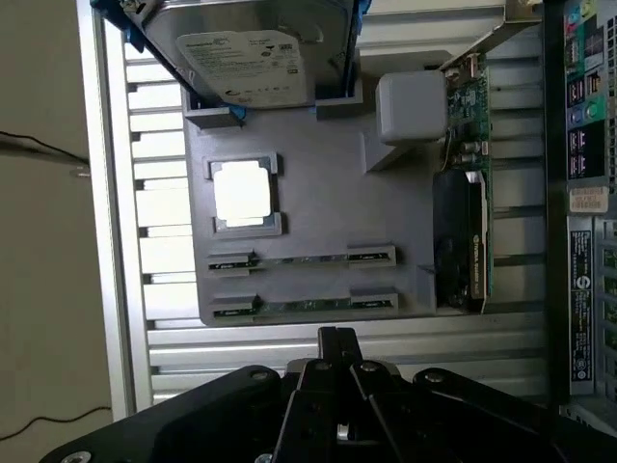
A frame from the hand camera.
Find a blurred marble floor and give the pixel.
This photo doesn't show any blurred marble floor.
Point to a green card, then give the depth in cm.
(472, 193), 22.8 centimeters
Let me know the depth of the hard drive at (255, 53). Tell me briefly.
The z-distance from the camera to the hard drive at (255, 53) is 20.3 centimeters.
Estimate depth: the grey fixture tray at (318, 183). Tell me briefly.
The grey fixture tray at (318, 183) sits 30.5 centimeters from the camera.
